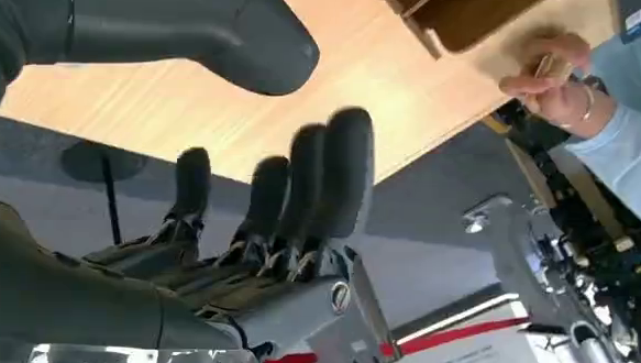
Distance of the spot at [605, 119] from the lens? 71.5 centimeters
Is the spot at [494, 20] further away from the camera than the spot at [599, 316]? No
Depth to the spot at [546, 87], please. 48.1 centimeters
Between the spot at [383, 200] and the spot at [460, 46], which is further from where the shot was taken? The spot at [383, 200]
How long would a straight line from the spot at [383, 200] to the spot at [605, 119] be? 223.2 centimeters
